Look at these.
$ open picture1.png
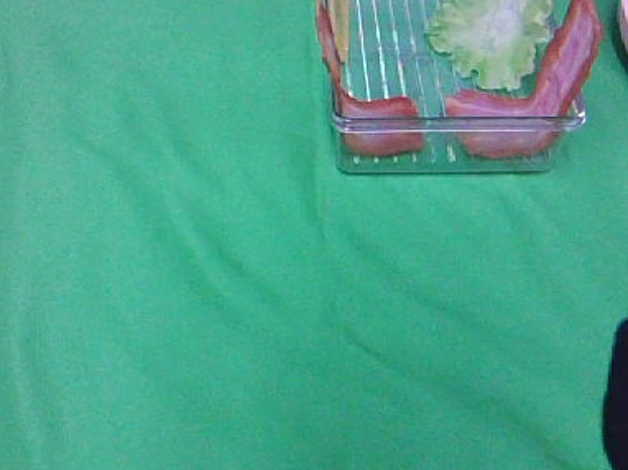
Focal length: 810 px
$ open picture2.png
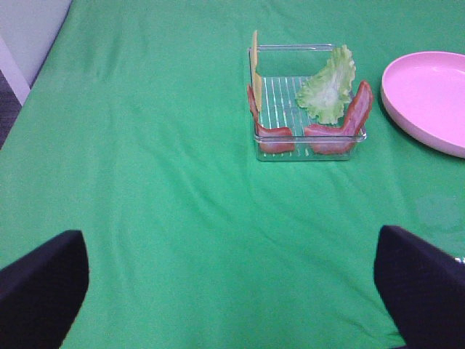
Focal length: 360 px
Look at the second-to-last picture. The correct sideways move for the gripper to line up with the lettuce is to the right.
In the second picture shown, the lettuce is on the right.
